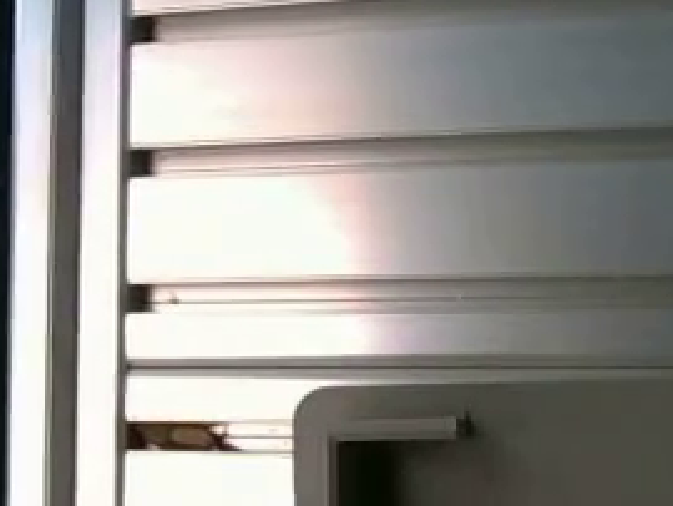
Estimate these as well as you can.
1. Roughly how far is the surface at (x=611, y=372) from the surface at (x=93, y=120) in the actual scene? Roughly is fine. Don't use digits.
sixteen centimetres
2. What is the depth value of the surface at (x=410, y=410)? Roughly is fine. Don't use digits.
twenty-six centimetres
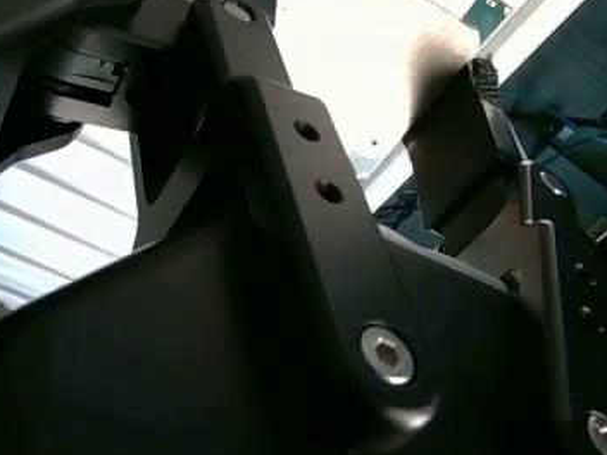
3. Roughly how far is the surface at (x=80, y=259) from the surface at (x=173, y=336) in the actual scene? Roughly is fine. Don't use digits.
forty-one centimetres
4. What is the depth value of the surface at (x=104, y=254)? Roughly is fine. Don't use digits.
forty-five centimetres
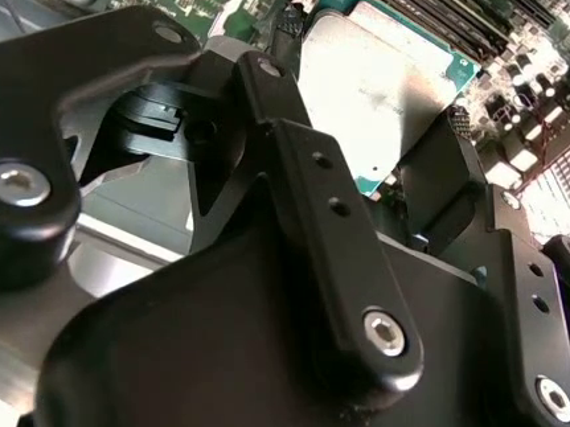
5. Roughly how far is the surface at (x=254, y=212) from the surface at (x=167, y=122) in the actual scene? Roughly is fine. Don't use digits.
four centimetres
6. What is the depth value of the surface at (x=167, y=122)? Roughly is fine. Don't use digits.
twelve centimetres
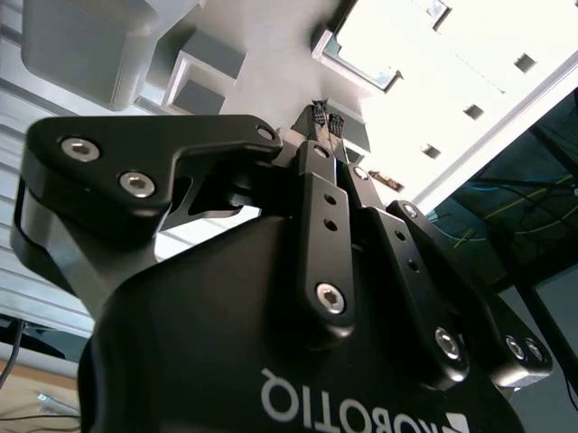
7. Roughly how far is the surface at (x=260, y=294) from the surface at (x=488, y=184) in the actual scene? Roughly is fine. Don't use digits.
one hundred forty-three centimetres
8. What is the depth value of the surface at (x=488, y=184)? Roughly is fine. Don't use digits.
one hundred twenty-nine centimetres
